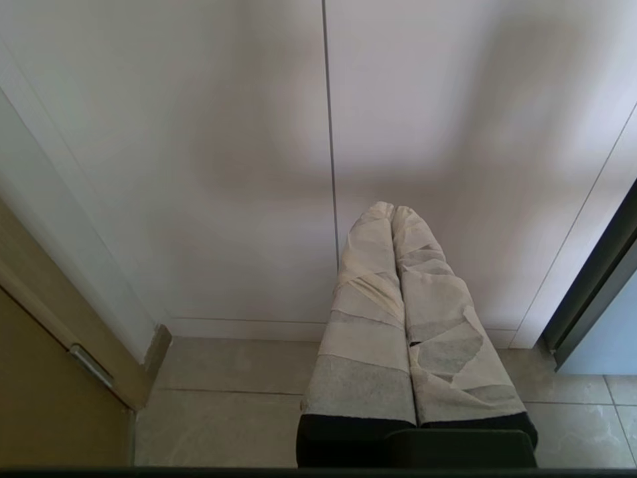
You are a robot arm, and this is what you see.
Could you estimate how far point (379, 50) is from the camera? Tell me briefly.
Relative to the camera, point (379, 50) sits at a depth of 60.1 cm.
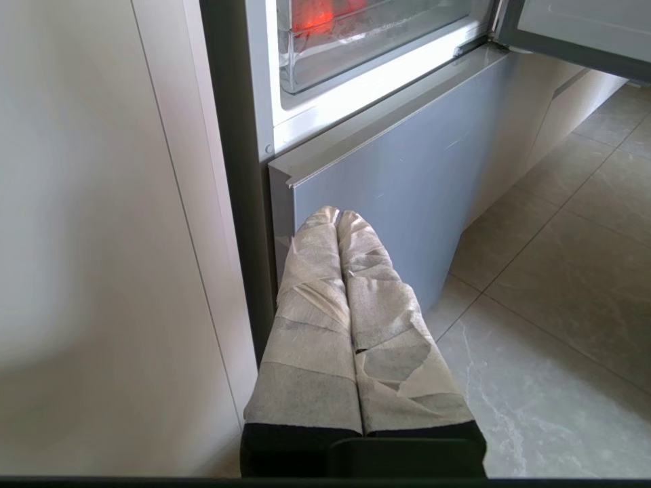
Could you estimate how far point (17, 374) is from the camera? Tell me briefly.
Relative to the camera, point (17, 374) sits at a depth of 46.4 cm.
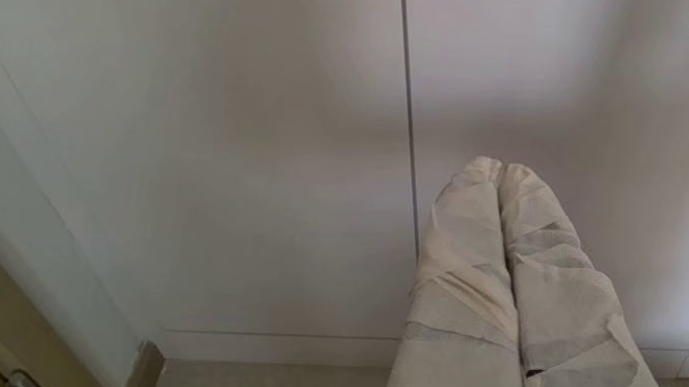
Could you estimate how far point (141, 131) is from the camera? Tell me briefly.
Relative to the camera, point (141, 131) sits at a depth of 83.3 cm.
